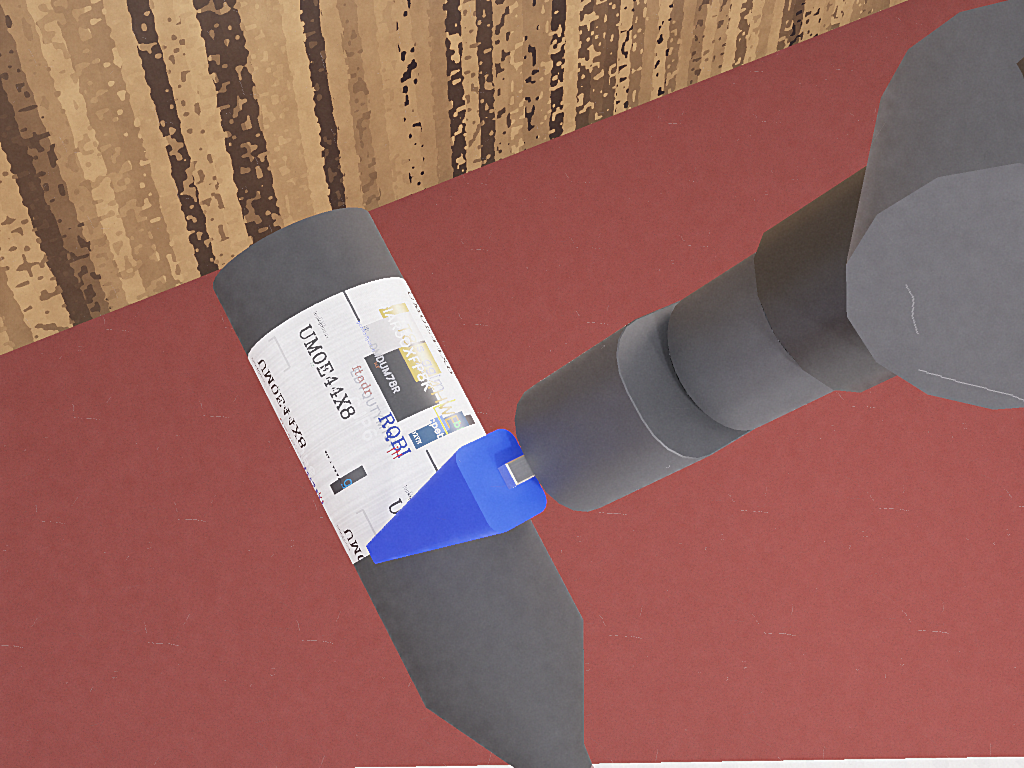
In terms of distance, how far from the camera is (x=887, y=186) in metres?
0.290

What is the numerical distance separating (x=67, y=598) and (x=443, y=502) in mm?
1538

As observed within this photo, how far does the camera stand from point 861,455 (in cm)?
196.7

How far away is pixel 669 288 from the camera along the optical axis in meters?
2.284

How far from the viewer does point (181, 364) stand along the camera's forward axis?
84.27 inches

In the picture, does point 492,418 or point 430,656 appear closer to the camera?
point 430,656

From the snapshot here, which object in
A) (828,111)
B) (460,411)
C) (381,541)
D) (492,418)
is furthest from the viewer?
(828,111)

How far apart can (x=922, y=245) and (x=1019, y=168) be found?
0.102ft

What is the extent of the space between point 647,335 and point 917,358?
0.102m

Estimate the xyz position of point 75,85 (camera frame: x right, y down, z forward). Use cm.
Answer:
(-75.6, -51.7, 192.3)

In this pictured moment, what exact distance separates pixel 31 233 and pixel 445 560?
179.3cm

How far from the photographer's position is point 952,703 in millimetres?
1633

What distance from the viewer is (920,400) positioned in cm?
205.9

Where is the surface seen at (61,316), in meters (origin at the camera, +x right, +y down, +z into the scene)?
(-0.887, -0.133, 2.188)

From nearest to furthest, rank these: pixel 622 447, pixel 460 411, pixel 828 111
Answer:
pixel 622 447 < pixel 460 411 < pixel 828 111

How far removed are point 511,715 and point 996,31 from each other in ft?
1.146

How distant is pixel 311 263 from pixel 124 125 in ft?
5.471

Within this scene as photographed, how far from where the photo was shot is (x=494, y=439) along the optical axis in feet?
1.378

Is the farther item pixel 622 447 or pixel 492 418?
pixel 492 418

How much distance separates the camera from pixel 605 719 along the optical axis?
162.0cm

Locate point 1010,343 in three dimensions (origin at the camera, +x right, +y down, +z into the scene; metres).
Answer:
(0.134, -0.011, 0.298)

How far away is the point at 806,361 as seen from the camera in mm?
346

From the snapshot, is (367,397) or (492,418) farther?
(492,418)
